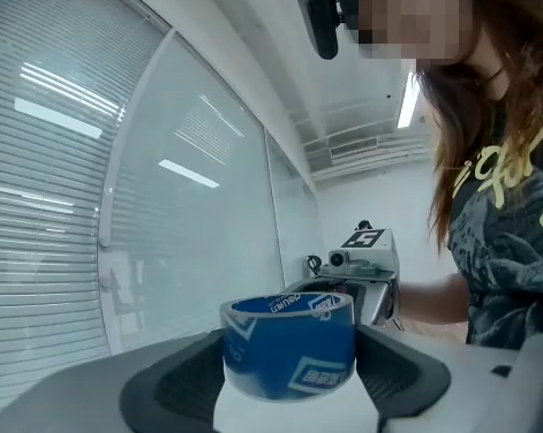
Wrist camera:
Out of the point at x=338, y=150 and the point at x=248, y=294, which one is the farther away? Tell me briefly. The point at x=338, y=150 is further away.
Tell me the distance from the viewpoint to the point at x=155, y=263. In centimetres, please. A rough figure will do. Tell me briefly. Roughly 47 cm from the viewpoint.
Report the depth value at the point at x=235, y=236. In centimetres, please. A rough figure will do. Tell me briefly. It's 88 cm away.
How far from the camera would you say the point at x=377, y=183 is, in centimetres? A rough figure will do. Tell me briefly. It's roughly 324 cm from the lens.
I'm checking: the point at x=189, y=232 further than 100 cm from the camera? (Y/N) N
Let me know the depth of the point at x=369, y=92. In centimetres, please. A rough figure will do. Tell me briefly. The camera is 223 cm from the point at x=369, y=92.
For the log: distance between the point at x=189, y=232 and the point at x=377, y=183, in centimetres? A rough figure will do. Tell me briefly. Around 369 cm, point to point.
